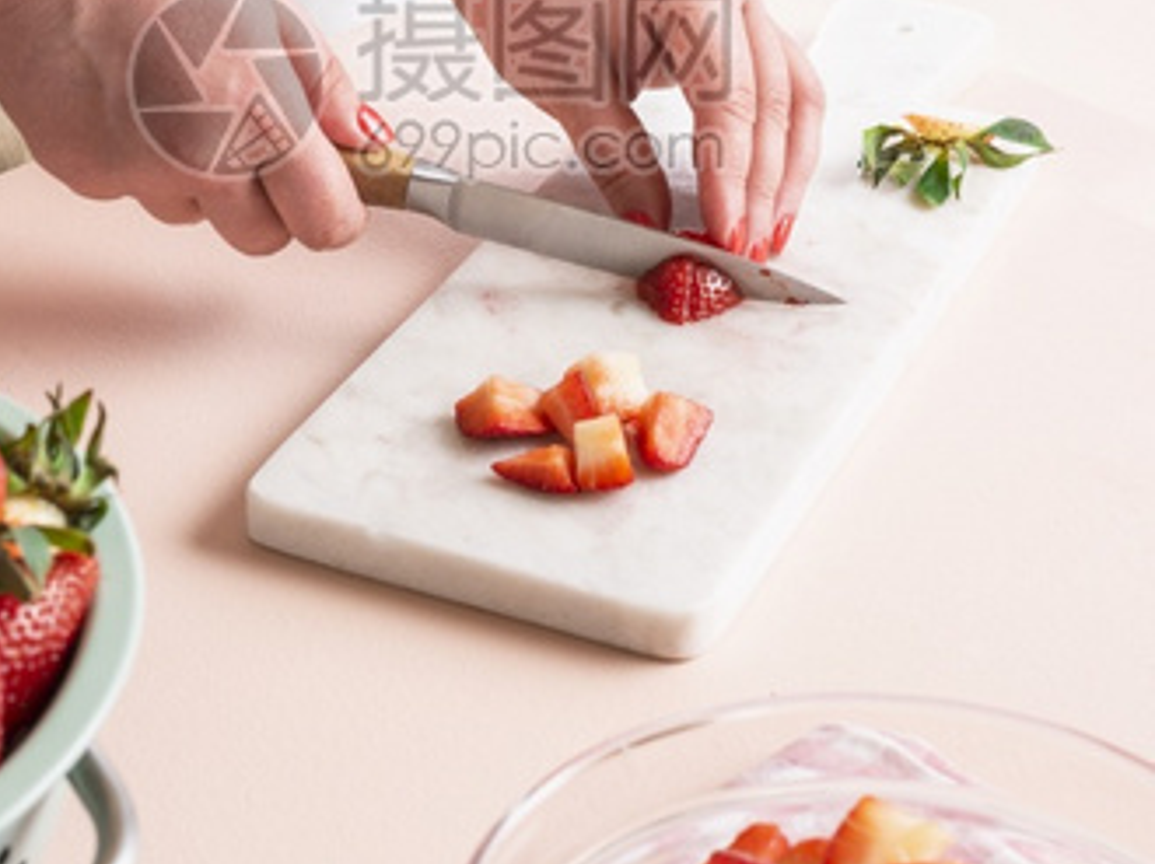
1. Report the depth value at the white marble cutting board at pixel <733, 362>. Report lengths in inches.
That's 44.8in.
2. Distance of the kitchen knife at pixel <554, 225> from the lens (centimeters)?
119.0cm.
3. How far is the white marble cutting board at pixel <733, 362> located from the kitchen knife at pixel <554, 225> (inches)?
approx 3.3in
